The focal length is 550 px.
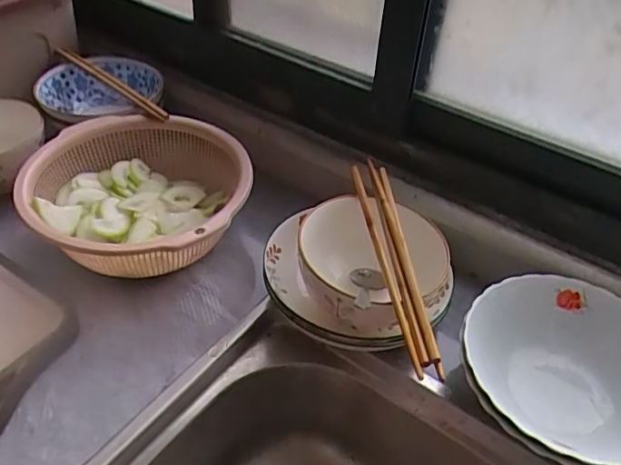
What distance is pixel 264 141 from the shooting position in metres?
0.663

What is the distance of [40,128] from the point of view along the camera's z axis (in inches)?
24.89

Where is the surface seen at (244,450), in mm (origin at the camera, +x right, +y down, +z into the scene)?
(-65, 215, 540)

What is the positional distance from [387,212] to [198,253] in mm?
190

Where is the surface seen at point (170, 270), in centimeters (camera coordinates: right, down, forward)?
(-13.5, 3.6, 52.4)

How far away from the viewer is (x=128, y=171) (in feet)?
1.968

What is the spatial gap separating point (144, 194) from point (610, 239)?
1.531 feet

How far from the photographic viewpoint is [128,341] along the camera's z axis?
508 mm

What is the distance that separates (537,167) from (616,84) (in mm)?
91

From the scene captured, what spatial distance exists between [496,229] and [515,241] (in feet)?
0.069

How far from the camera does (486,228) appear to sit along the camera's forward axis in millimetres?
529

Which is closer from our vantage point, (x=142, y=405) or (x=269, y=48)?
(x=142, y=405)

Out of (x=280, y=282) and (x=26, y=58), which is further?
(x=26, y=58)

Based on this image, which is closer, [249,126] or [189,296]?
[189,296]

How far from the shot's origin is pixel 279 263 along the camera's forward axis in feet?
1.704

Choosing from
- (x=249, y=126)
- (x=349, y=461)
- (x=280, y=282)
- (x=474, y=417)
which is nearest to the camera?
(x=474, y=417)

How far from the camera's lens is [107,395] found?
458mm

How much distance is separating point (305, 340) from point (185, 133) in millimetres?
272

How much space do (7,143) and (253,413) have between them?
15.94 inches

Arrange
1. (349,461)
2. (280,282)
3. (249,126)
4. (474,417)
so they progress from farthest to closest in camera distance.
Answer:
(249,126) → (349,461) → (280,282) → (474,417)

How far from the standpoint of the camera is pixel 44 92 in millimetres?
658

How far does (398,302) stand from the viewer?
0.413 meters

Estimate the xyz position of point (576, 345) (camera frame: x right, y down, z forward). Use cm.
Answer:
(22.9, 9.8, 47.2)
